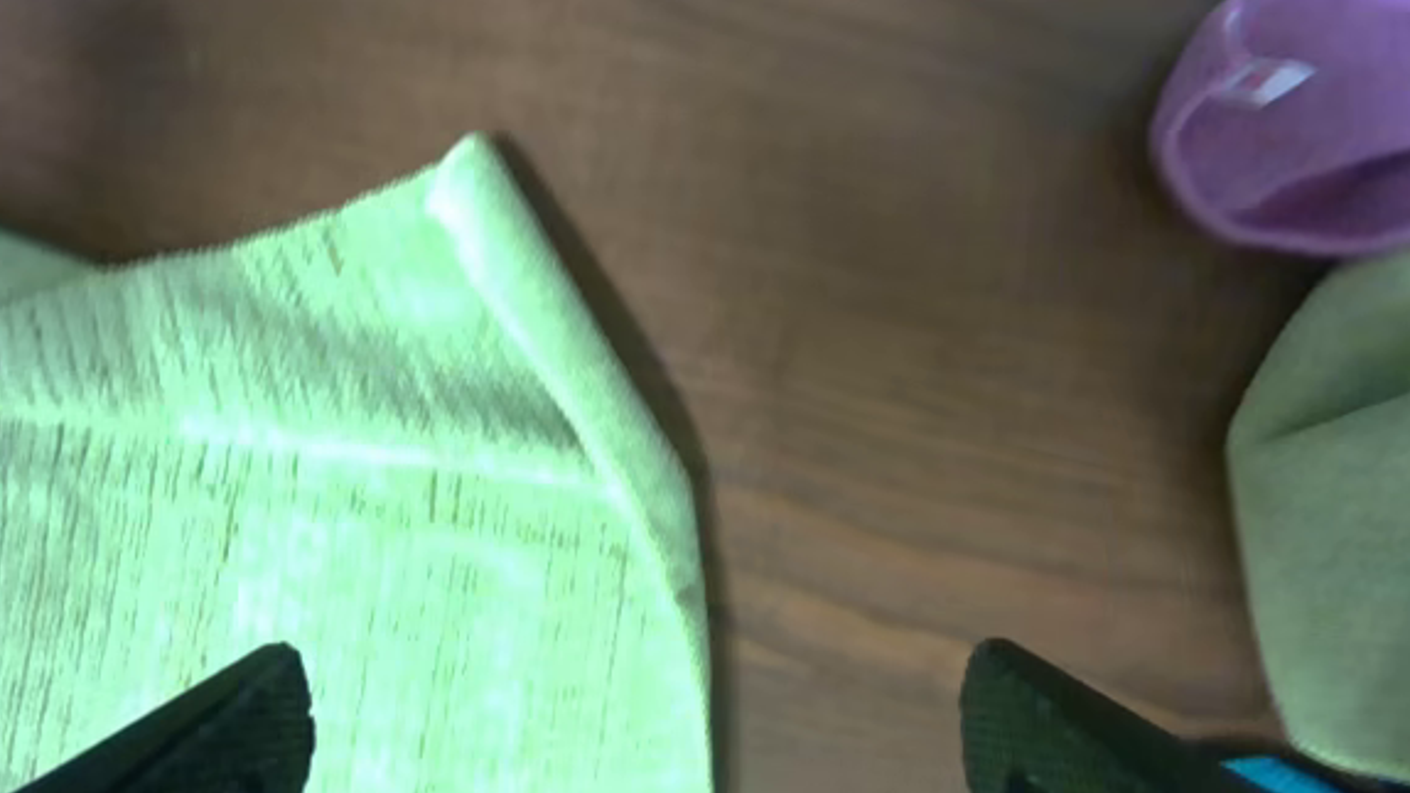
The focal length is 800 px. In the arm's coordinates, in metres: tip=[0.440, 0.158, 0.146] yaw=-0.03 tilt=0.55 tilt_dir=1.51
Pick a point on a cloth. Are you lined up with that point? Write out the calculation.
Cloth: at (296, 438)
Going straight down, the gripper lands at: (617, 586)
Gap right in the image ≈ -0.101 m
Gap up in the image ≈ 0.046 m
Image right, in the arm's axes = (cos(yaw), sin(yaw)) = (cos(-0.03), sin(-0.03)) = (1.000, -0.030)
Image up, in the arm's axes = (-sin(yaw), cos(yaw)) = (0.030, 1.000)
Move = gap right × image right + gap up × image up = -0.101 × (1.000, -0.030) + 0.046 × (0.030, 1.000) = (-0.100, 0.049) m
New position = tip + move = (0.440, 0.158) + (-0.100, 0.049) = (0.340, 0.207) m
Distance to move = √((-0.100)² + 0.049²) = 0.111 m
Lined up (within 0.02 m)? 0.111 ≥ 0.02, so no
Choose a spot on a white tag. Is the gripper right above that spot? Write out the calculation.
White tag: at (1266, 79)
Going straight down, the gripper lands at: (617, 586)
Gap right in the image ≈ 0.201 m
Gap up in the image ≈ 0.156 m
Image right, in the arm's axes = (cos(yaw), sin(yaw)) = (cos(-0.03), sin(-0.03)) = (1.000, -0.030)
Image up, in the arm's axes = (-sin(yaw), cos(yaw)) = (0.030, 1.000)
Move = gap right × image right + gap up × image up = 0.201 × (1.000, -0.030) + 0.156 × (0.030, 1.000) = (0.206, 0.150) m
New position = tip + move = (0.440, 0.158) + (0.206, 0.150) = (0.646, 0.308) m
Distance to move = √(0.206² + 0.150²) = 0.255 m
Lined up (within 0.02 m)? 0.255 ≥ 0.02, so no
